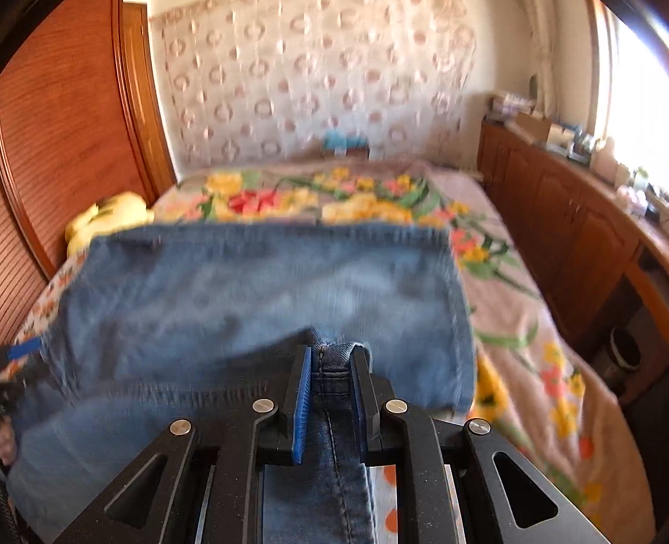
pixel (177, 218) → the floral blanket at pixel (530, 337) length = 117.7 cm.
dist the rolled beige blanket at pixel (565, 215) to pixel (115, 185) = No rolled beige blanket in view.
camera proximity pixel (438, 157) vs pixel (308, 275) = Pixel (308, 275).
